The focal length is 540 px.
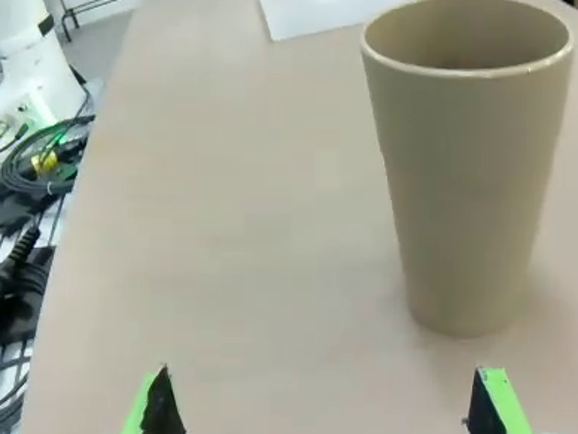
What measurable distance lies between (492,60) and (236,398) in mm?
214

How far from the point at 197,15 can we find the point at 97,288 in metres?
0.551

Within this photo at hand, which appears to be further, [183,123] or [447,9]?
[183,123]

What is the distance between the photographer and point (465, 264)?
236 mm

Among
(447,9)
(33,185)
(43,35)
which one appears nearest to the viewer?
(447,9)

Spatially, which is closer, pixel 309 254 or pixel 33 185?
pixel 309 254

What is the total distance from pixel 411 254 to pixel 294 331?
0.287 ft

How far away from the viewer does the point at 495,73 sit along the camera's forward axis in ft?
0.550

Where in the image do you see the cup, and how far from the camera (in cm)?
(469,161), 19.4 cm

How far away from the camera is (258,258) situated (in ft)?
1.160

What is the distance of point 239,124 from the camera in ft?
1.622

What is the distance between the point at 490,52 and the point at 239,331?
0.669ft

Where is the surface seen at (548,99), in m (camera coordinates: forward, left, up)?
(0.179, -0.094, 0.043)

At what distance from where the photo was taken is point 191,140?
1.606 ft

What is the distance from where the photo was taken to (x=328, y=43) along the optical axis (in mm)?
601

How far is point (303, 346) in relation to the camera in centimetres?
29.3

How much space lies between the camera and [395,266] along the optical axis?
325 millimetres

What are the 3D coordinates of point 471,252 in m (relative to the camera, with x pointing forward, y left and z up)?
(0.230, -0.081, -0.016)
